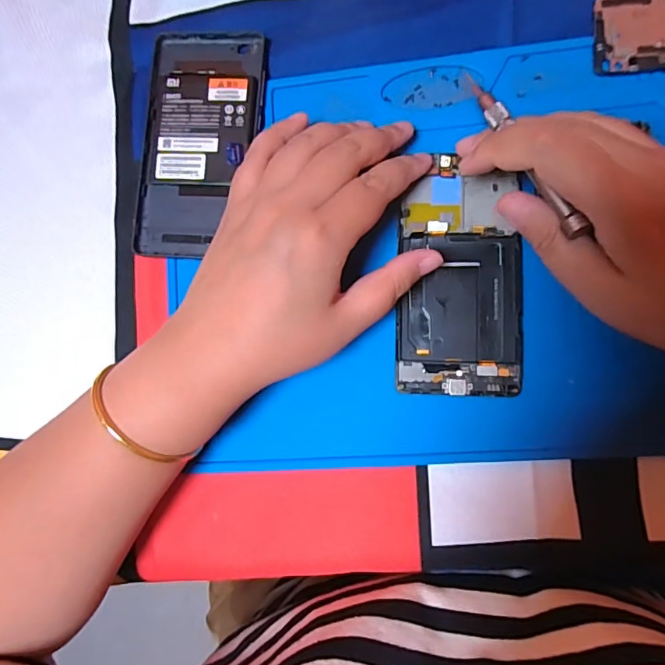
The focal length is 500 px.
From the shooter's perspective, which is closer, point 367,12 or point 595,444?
point 595,444

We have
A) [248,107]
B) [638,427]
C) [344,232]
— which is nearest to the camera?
[344,232]

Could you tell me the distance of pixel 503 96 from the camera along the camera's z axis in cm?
28.1

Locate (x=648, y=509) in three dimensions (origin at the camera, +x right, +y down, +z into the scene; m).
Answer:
(0.161, 0.091, 0.256)

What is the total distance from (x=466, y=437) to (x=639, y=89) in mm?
211

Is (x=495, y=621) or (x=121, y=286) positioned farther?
(x=121, y=286)

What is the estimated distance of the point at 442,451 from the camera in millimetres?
272

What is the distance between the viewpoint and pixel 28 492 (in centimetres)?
24.8

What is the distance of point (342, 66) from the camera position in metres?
0.295

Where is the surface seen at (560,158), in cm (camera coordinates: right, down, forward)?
(9.2, -7.1, 20.3)

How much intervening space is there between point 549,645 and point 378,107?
0.297m

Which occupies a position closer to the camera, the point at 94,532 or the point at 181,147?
the point at 94,532

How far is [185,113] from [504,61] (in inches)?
7.34

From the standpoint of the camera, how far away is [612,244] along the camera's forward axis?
8.17 inches

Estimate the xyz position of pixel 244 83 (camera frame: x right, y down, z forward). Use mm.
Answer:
(-52, -146, 294)

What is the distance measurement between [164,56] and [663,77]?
0.930 feet

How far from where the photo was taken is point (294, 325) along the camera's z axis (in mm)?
232

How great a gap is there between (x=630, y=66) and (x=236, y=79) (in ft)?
0.721

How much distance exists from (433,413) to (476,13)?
22.5cm

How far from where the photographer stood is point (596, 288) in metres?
0.221

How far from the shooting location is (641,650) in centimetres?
22.3

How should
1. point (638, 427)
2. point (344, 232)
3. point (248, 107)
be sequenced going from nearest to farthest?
1. point (344, 232)
2. point (638, 427)
3. point (248, 107)

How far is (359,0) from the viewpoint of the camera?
29.6 cm
